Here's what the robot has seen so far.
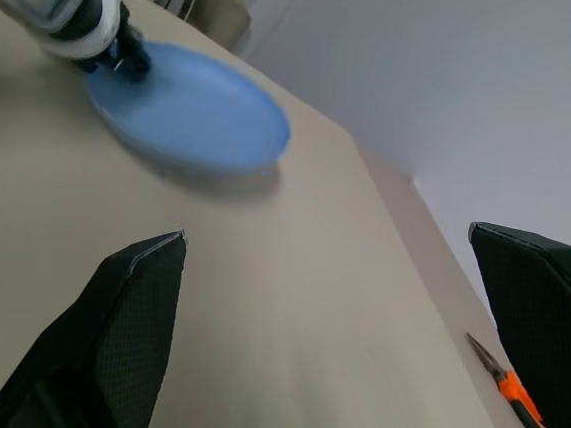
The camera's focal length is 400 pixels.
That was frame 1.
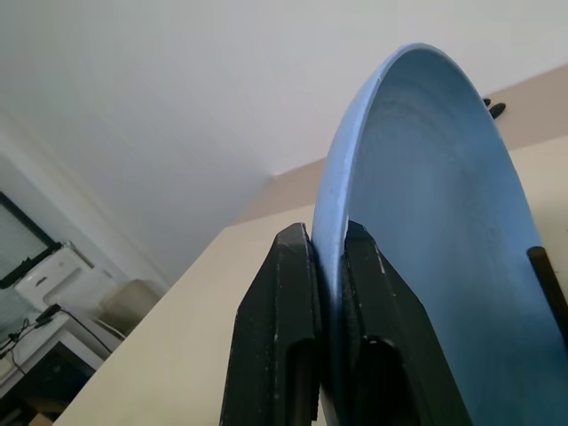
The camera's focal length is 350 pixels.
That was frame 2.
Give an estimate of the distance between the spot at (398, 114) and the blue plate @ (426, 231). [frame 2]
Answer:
Approx. 56 millimeters
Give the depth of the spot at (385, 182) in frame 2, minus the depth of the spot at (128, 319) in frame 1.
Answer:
71 millimeters
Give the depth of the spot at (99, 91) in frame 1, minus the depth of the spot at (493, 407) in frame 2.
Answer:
168 millimeters
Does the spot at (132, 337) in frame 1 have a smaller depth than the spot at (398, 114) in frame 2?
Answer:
Yep
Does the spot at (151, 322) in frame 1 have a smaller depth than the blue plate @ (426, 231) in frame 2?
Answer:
Yep
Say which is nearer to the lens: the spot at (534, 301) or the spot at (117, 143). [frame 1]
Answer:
The spot at (534, 301)
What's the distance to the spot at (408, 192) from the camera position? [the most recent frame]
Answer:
Approx. 154 millimeters
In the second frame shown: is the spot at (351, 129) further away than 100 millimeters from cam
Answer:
Nope
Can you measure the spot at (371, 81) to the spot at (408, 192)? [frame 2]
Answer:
Approx. 67 millimeters
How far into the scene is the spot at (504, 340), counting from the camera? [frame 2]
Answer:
Approx. 174 millimeters
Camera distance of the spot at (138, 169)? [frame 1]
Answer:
Approx. 305 millimeters
